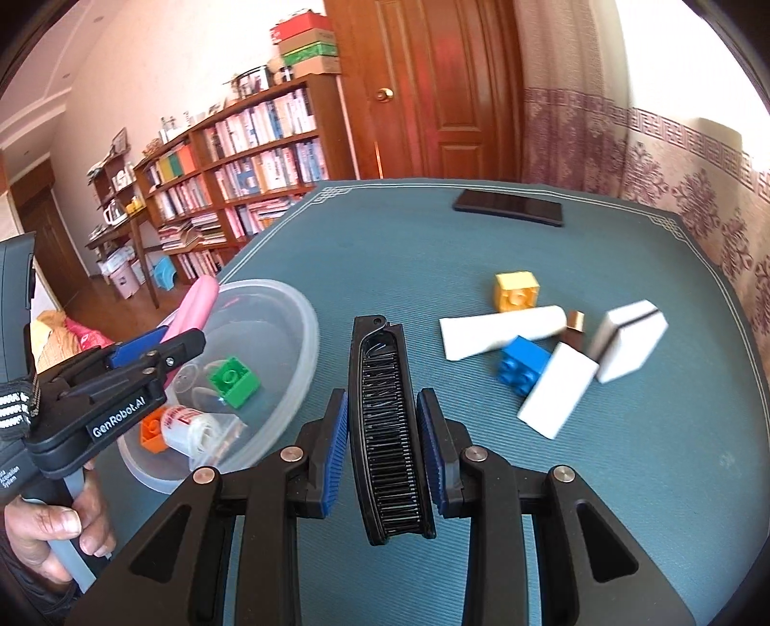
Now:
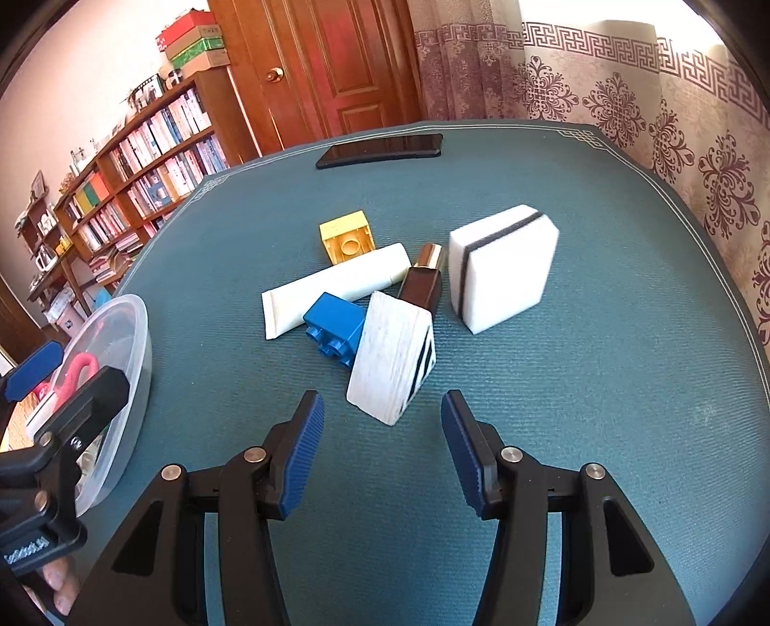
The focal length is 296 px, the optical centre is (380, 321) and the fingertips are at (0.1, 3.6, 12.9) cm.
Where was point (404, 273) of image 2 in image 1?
[561, 330]
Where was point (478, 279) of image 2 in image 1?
[620, 348]
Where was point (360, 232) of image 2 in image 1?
[528, 290]
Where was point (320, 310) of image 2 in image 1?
[517, 348]
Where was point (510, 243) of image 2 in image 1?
[642, 327]
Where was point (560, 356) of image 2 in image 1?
[648, 408]
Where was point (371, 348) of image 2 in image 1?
[552, 383]
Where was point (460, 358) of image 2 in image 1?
[592, 398]
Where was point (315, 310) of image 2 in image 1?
[514, 348]
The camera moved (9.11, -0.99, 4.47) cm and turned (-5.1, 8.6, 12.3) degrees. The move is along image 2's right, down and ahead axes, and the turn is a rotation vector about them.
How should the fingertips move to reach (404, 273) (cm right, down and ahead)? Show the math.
Same point in image 1: (561, 330)
Lens distortion: too large to triangulate
Depth ≈ 17.6 cm
Right of the camera = (x − centre x) × depth ÷ focal length = (404 − 380) × 17.6 ÷ 296 = 1.4 cm
Down from the camera = (y − centre y) × depth ÷ focal length = (273 − 321) × 17.6 ÷ 296 = -2.9 cm
From the fingertips = (right, down, depth) − fingertips = (1.4, -2.9, 17.6) − (0.1, 3.6, 12.9) = (1.3, -6.5, 4.7) cm
Would closing now pinch that exact spot? no
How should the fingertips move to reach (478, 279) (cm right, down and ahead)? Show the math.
Same point in image 1: (620, 348)
Lens distortion: too large to triangulate
Depth ≈ 12.3 cm
Right of the camera ≈ 4.3 cm
Down from the camera ≈ -1.8 cm
From the fingertips = (right, down, depth) − fingertips = (4.3, -1.8, 12.3) − (0.1, 3.6, 12.9) = (4.2, -5.4, -0.6) cm
Would closing now pinch that exact spot? no
